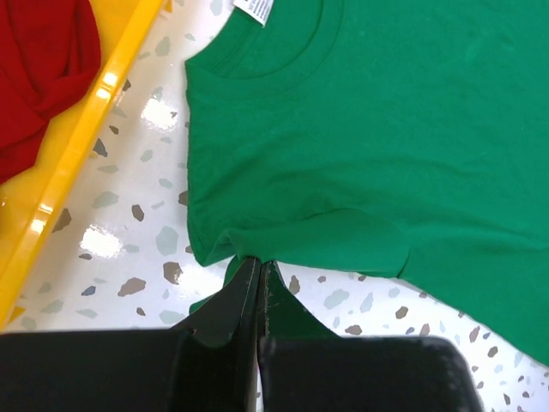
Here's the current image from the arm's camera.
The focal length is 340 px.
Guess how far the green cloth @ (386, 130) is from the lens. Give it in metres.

about 0.322 meters

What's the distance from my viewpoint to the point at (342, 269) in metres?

about 0.309 meters

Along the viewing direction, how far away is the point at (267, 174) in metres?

about 0.290 meters

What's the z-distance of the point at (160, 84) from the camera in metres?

about 0.266 meters

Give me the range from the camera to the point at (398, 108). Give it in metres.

about 0.325 meters

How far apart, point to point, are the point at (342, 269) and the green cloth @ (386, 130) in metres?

about 0.140 meters

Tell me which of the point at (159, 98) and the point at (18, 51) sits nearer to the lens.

the point at (18, 51)

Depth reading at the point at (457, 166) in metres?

about 0.350 meters

